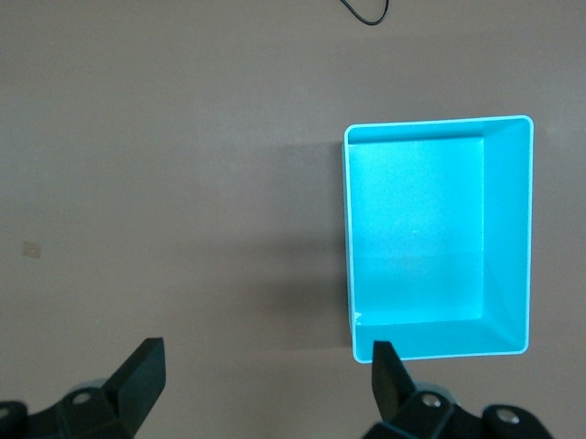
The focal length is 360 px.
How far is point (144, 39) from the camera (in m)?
0.534
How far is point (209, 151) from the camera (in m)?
0.552
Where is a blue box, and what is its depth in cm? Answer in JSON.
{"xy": [438, 189], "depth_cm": 55.6}
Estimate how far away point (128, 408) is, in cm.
11.8
